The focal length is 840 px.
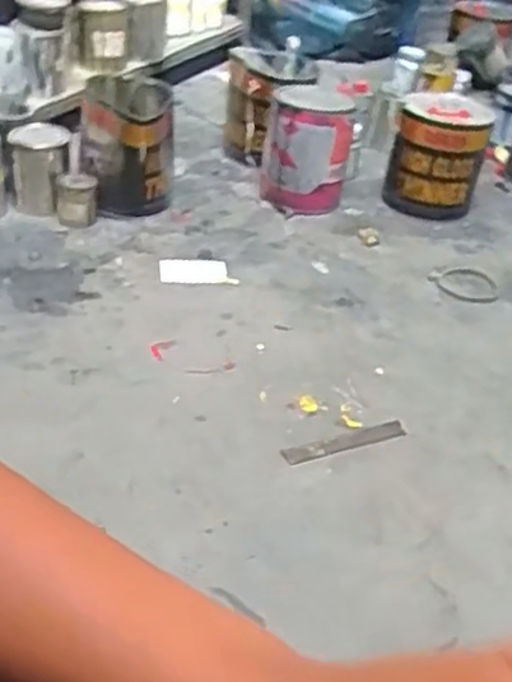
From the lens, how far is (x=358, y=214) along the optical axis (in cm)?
168.3

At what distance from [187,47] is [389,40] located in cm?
62.8

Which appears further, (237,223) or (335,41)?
(335,41)

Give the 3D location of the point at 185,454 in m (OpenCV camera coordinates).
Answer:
(-0.087, 0.140, 1.023)

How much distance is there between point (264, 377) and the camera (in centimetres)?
118.8

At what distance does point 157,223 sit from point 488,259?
0.610 m

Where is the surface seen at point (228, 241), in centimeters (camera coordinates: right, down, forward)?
(-5.0, -18.0, 154.7)

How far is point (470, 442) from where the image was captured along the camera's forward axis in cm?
110.8

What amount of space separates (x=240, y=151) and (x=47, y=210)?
0.445 m

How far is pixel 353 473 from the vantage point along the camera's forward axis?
1.047m

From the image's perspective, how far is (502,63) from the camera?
2.233 metres

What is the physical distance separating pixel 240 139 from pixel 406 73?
0.407 m

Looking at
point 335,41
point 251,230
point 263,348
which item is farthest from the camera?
point 335,41

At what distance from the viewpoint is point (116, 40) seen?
1.876m

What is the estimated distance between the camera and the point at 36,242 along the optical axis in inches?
56.84

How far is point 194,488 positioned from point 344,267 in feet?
2.076

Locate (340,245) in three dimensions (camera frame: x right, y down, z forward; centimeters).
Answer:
(15.6, -17.5, 157.1)

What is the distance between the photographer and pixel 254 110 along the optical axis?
176.7 cm

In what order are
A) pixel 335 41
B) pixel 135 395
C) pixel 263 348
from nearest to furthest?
pixel 135 395 < pixel 263 348 < pixel 335 41

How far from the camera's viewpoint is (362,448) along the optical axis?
1.088 meters

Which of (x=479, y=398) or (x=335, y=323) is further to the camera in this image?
(x=335, y=323)

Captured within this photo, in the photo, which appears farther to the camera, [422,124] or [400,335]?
[422,124]

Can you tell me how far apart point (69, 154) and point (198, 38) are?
0.952 metres
